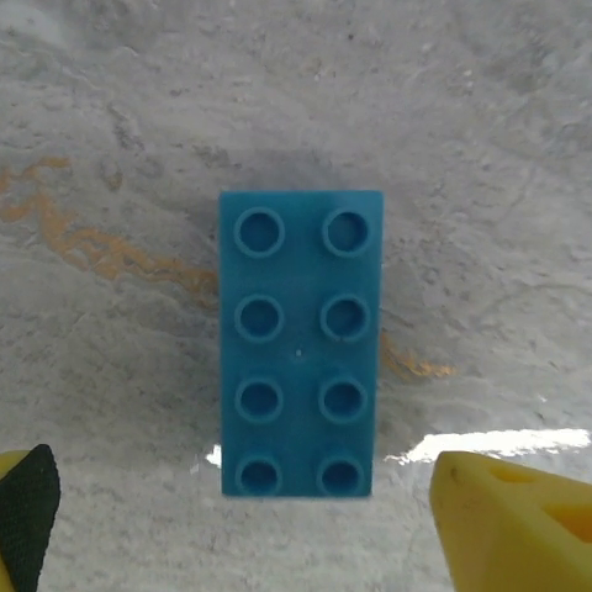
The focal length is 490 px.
**Could you work out how far sideways the hand must move to line up with the bright glare @ (x=498, y=442)?**
64 millimeters to the right

**What forward distance along the gripper's axis separates the fingertips from the bright glare @ (x=498, y=442)?**
about 23 millimeters

